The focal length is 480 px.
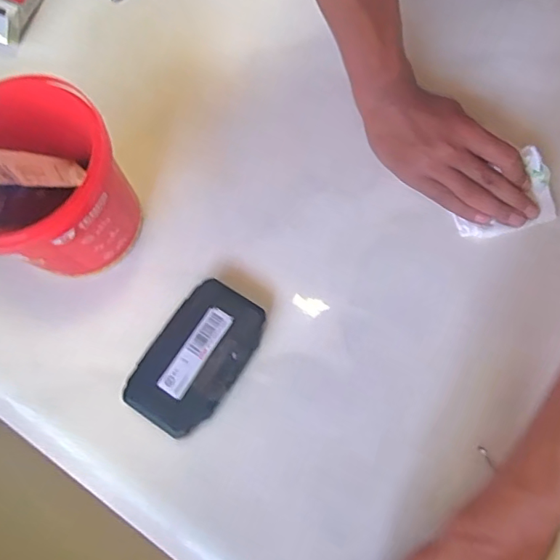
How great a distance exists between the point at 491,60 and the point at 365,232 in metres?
0.26

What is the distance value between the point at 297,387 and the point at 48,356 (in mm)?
214

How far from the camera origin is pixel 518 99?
49.1cm

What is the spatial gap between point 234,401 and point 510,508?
0.751ft

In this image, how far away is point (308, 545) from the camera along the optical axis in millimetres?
384

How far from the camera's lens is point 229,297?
43.0 cm

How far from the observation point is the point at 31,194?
38.5cm

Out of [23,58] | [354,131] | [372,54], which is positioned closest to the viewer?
[372,54]

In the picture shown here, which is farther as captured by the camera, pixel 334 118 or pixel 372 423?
pixel 334 118

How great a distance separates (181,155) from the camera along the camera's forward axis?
1.598ft

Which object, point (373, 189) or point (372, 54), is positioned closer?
point (372, 54)

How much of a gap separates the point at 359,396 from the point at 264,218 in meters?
0.19

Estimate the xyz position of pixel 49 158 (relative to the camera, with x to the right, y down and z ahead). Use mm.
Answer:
(-201, -107, 438)

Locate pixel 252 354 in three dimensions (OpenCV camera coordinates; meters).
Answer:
(-0.023, 0.065, 0.434)

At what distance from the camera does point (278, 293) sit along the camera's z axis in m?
0.45

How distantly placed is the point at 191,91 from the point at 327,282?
9.97 inches

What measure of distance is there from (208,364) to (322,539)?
0.535 ft

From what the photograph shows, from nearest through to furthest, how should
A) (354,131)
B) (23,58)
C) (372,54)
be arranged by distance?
(372,54) < (354,131) < (23,58)

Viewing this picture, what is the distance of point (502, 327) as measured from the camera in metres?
0.42

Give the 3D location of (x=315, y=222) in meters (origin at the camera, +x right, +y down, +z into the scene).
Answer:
(0.035, -0.055, 0.461)

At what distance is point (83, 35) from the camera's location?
21.48 inches

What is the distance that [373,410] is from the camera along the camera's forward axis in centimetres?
41.8

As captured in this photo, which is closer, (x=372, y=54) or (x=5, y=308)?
(x=372, y=54)
